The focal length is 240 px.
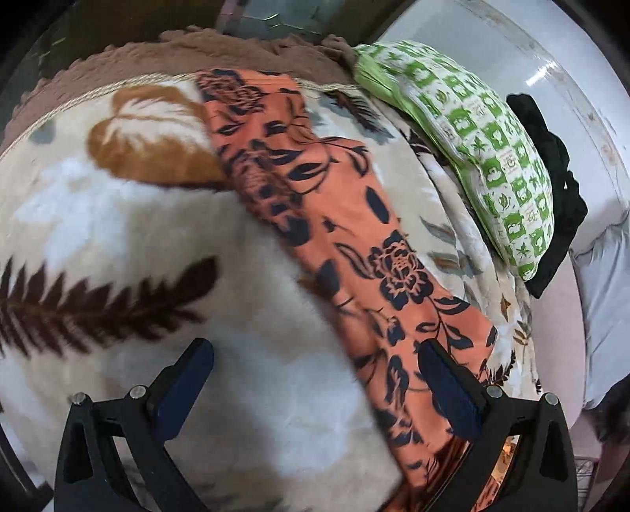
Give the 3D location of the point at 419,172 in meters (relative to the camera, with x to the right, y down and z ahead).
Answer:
(0.150, -0.139, 0.298)

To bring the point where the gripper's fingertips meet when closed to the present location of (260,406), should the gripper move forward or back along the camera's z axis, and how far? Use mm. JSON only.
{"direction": "back", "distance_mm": 25}

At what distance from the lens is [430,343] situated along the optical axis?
100 millimetres

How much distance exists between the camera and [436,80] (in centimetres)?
23.8

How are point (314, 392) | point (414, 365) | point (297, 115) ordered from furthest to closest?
point (297, 115), point (414, 365), point (314, 392)

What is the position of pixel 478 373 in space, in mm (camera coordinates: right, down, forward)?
(143, 89, 159)

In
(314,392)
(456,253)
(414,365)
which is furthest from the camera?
(456,253)

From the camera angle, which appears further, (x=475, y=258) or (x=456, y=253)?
(x=475, y=258)

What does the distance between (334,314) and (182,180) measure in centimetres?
12.5

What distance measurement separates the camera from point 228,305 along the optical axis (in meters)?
0.117

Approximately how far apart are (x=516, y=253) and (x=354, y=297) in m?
0.355

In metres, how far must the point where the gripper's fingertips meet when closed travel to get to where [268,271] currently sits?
0.043

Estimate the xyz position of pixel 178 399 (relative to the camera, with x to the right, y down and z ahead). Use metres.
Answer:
(-0.050, 0.048, 0.070)

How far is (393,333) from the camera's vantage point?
166mm

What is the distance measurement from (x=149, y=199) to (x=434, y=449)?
261 millimetres

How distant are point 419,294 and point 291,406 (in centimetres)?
14.2

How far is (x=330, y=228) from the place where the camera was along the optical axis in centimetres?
17.1

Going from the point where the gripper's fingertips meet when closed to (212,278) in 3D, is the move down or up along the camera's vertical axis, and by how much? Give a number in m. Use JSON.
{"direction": "up", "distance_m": 0.031}

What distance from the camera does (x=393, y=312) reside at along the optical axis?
6.87 inches

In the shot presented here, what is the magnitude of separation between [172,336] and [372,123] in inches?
13.46

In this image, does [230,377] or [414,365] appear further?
[414,365]

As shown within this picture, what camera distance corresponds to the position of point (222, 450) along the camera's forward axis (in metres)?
0.088

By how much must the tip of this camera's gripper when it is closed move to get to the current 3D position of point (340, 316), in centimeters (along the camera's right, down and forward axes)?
(1.7, -0.7, 1.3)

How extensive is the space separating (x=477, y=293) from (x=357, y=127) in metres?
0.282

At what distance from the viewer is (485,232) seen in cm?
36.3

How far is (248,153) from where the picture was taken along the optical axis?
0.131 meters

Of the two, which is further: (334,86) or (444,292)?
(334,86)
